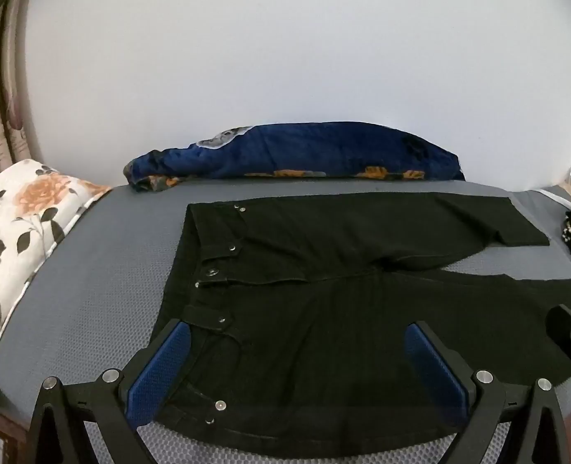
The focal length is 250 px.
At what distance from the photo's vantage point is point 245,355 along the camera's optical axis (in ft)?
0.704

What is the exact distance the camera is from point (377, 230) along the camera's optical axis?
35.6 centimetres

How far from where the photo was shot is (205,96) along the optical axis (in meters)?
0.561

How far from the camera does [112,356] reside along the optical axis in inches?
8.87

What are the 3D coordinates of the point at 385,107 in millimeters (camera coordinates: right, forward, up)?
(241, 540, 309)

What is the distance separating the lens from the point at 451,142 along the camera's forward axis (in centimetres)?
55.8

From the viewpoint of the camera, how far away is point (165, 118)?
1.951 feet

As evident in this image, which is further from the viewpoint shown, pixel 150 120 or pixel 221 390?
pixel 150 120

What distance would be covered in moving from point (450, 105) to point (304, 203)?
1.619 feet

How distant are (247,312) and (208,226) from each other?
18.2cm

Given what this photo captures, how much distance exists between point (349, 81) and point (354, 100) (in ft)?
0.166

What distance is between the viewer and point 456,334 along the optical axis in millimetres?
218

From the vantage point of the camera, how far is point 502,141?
0.519 meters

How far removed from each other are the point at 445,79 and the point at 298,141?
1.401ft

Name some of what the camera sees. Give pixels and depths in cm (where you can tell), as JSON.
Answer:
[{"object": "floral pillow", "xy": [11, 232]}, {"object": "grey mattress", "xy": [89, 298], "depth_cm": 29.7}]

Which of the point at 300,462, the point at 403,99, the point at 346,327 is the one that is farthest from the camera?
the point at 403,99

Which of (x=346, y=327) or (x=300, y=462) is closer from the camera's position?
(x=300, y=462)

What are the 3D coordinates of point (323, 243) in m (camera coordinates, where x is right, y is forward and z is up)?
(0.051, 0.340, -0.015)
